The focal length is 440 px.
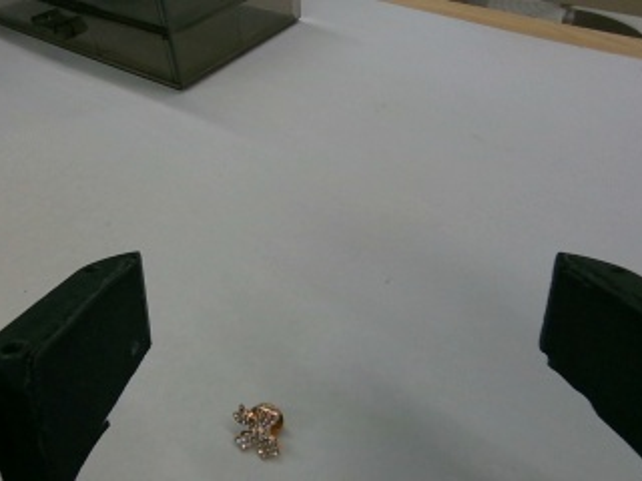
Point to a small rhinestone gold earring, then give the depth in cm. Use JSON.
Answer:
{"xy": [257, 429], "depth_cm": 13.1}

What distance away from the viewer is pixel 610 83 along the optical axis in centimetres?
28.1

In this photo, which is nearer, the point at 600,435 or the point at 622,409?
the point at 622,409

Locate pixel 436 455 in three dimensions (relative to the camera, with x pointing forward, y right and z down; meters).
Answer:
(0.130, 0.034, 0.064)

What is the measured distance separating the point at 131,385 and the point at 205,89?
0.196 meters

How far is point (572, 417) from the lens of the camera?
0.138 metres

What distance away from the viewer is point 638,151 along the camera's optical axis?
0.763 feet

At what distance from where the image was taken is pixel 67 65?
29.4 cm

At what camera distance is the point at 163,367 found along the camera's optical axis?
0.146m

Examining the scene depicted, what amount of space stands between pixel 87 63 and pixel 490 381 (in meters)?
0.315

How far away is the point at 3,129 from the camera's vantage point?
0.795 ft

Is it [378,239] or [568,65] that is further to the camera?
[568,65]

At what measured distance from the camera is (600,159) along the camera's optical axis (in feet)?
0.748

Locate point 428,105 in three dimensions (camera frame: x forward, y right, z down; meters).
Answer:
(0.262, 0.064, -0.081)

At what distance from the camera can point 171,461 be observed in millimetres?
127

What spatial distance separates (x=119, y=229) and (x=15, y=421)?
0.476 feet

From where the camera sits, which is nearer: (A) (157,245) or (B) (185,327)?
(B) (185,327)

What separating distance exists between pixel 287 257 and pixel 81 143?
5.60 inches
